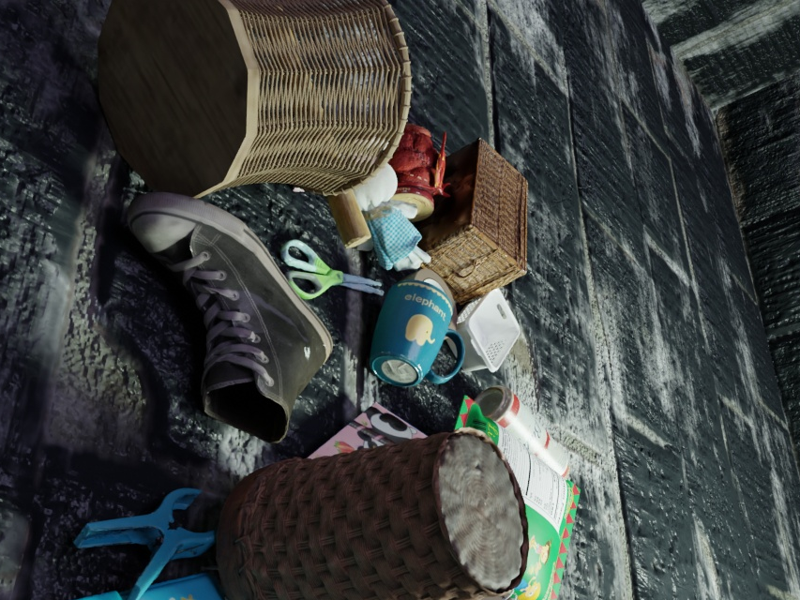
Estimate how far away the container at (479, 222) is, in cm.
118.5
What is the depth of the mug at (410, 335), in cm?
99.6
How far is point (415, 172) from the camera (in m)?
1.06
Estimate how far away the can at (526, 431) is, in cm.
115.3
